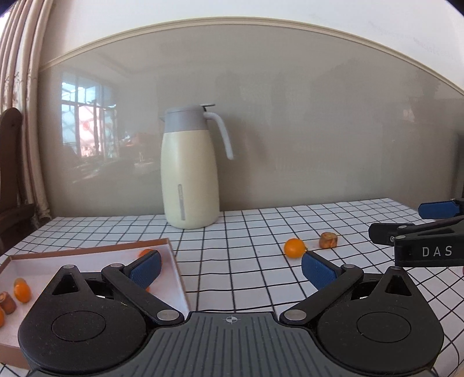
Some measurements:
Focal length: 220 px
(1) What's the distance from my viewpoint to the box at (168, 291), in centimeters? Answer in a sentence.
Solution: The distance between the lens and the box at (168, 291) is 27.1 centimeters.
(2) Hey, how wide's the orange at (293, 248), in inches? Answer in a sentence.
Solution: A grasp on the orange at (293, 248) requires a jaw opening of about 1.5 inches.
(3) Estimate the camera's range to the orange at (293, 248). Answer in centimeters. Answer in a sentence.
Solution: Measured from the camera, the orange at (293, 248) is 33.7 centimeters away.
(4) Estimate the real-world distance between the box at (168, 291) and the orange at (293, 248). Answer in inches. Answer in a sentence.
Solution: The 3D distance between the box at (168, 291) and the orange at (293, 248) comes to 8.0 inches.
